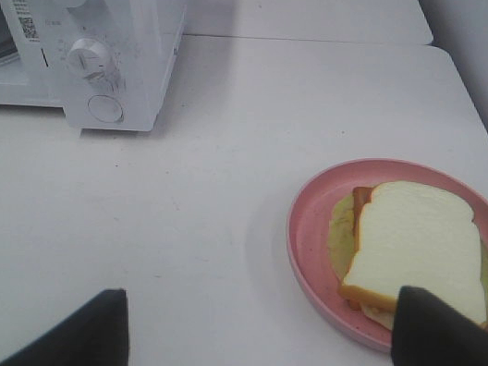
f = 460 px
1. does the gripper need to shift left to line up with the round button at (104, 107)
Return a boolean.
true
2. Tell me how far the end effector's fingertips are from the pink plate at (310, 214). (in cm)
33.5 centimetres away.
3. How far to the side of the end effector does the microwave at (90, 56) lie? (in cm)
About 15.2 centimetres left, I think.
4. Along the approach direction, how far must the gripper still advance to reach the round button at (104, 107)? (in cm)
Roughly 40.1 centimetres ahead of the tips.
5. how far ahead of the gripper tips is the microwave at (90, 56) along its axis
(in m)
The microwave at (90, 56) is 0.355 metres ahead.
